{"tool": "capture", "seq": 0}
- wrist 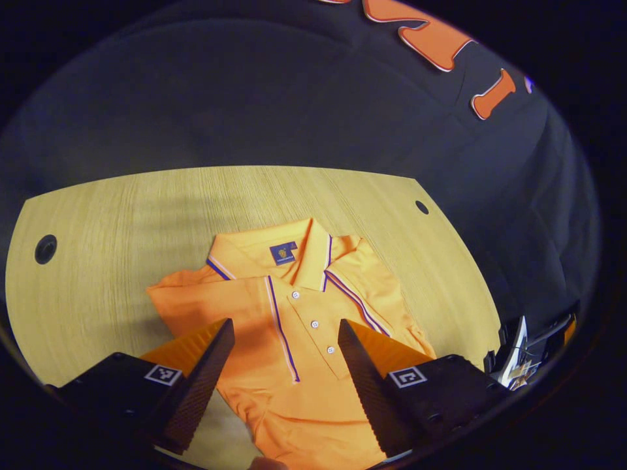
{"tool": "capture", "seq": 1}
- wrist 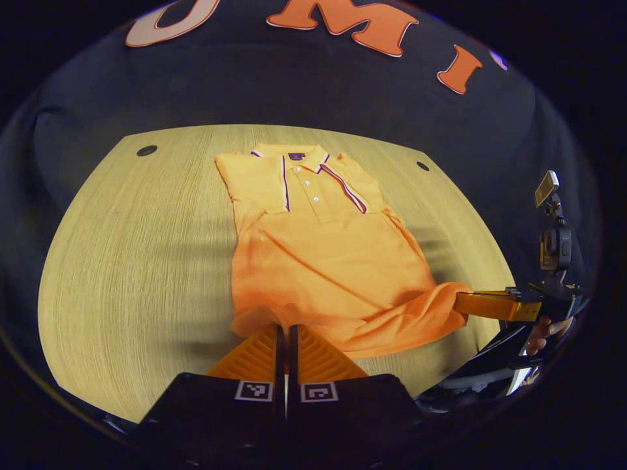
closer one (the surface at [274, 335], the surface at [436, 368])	the surface at [274, 335]
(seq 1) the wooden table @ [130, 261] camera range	21.1 cm
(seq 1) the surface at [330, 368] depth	8.7 cm
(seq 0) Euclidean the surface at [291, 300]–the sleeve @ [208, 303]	10.2 cm
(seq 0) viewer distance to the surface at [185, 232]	25.2 cm
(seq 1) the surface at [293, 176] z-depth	40.0 cm
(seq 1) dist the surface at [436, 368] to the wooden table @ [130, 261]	51.0 cm
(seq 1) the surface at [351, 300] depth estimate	26.6 cm
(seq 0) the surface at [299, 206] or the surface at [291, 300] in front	the surface at [291, 300]
